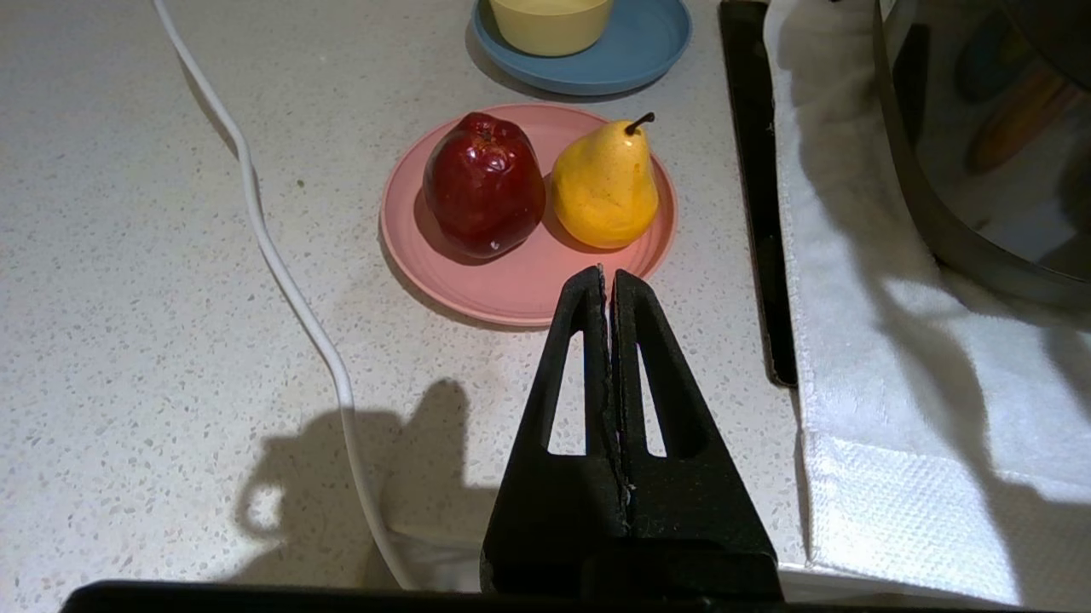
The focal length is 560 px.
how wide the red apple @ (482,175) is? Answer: 7.0 cm
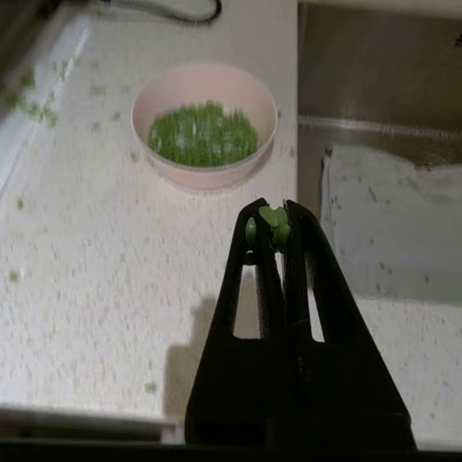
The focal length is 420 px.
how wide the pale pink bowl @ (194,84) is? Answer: 11.6 cm
